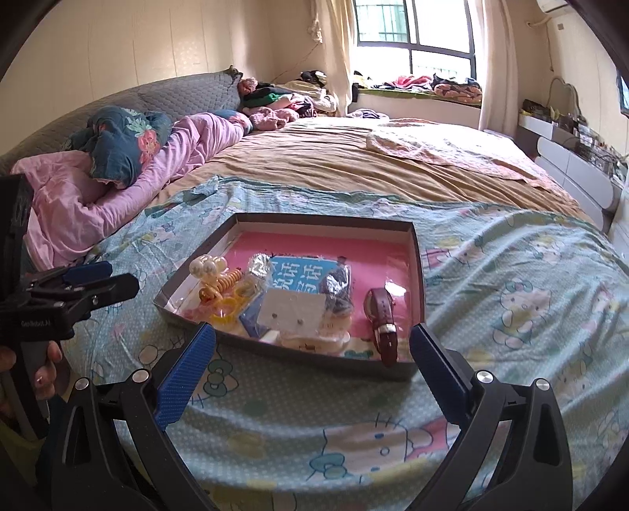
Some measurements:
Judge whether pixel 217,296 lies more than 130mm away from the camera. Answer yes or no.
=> yes
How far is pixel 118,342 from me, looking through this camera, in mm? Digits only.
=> 244
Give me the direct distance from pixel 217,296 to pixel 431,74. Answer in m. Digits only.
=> 3.387
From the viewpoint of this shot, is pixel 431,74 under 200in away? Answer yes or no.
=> yes
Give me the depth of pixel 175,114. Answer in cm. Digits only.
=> 127.9
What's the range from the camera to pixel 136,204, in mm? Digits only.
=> 571
